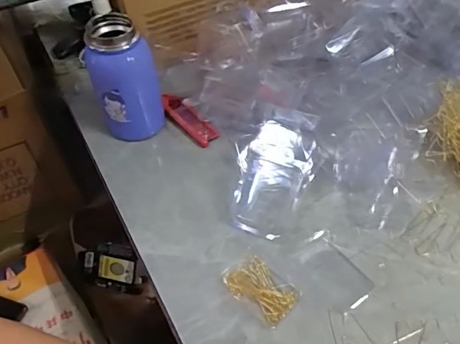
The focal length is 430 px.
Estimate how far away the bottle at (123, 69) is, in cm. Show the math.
Edge pixels: (100, 15), (147, 139)
Physical size ~ 15.8 cm
Size in the image = sqrt((147 - 100)**2 + (139 - 15)**2) = 133 px
Distance from the camera = focal length * physical size / size in the image = 430 * 15.8 / 133 = 51.1 cm
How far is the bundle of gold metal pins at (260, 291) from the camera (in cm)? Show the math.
Edge pixels: (232, 267), (287, 314)
Physical size ~ 7.3 cm
Size in the image = sqrt((287 - 232)**2 + (314 - 267)**2) = 72 px
Distance from the camera = focal length * physical size / size in the image = 430 * 7.3 / 72 = 43.6 cm
